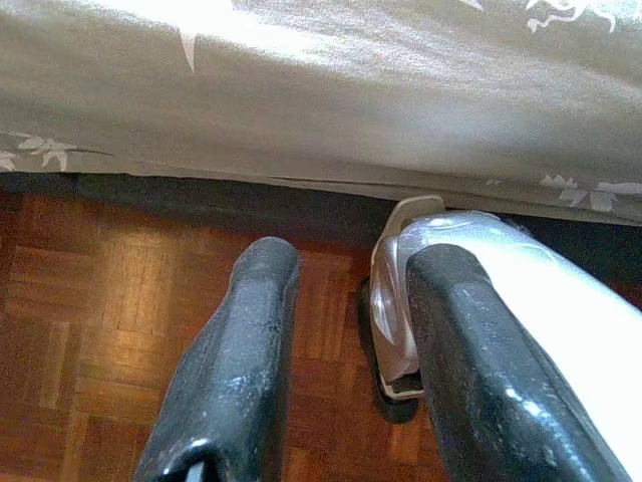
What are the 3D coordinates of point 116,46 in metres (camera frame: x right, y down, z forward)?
(-0.100, -0.092, 0.193)

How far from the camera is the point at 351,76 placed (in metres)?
0.189

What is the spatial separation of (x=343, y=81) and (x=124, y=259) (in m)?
0.551

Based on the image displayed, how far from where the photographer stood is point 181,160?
0.288m

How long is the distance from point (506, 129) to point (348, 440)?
53.5 cm

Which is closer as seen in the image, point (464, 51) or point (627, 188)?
point (464, 51)

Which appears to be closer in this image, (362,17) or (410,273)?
(410,273)

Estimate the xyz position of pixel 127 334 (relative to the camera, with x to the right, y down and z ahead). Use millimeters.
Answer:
(-305, 148, 619)

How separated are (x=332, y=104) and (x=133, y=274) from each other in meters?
0.531

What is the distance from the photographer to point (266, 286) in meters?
0.074

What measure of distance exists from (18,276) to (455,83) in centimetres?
71.4

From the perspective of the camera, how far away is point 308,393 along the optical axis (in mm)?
605

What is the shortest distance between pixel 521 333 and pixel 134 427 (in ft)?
2.249

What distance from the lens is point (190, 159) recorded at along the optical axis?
0.284m

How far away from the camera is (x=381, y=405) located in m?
0.600

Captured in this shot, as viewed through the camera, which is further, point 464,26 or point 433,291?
point 464,26

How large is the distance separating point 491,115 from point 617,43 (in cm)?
5.4

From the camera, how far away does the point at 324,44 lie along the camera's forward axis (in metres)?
0.182

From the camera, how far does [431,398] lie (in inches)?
3.25

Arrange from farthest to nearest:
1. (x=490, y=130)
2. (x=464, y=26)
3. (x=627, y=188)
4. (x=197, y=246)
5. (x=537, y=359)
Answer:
(x=197, y=246), (x=627, y=188), (x=490, y=130), (x=464, y=26), (x=537, y=359)

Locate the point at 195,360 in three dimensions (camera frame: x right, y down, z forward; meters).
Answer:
(-0.020, 0.018, 0.061)

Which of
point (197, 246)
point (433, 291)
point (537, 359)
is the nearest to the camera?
point (537, 359)

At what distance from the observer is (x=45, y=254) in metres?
0.632
